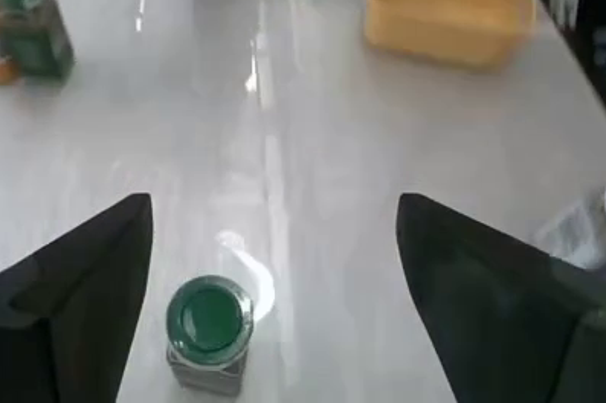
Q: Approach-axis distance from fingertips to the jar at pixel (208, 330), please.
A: 3.8 in.
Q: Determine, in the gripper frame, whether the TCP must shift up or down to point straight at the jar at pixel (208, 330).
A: Down.
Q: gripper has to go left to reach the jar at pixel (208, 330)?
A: yes
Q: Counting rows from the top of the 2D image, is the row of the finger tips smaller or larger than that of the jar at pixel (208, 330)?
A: Smaller.
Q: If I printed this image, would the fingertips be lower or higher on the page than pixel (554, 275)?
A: Higher.
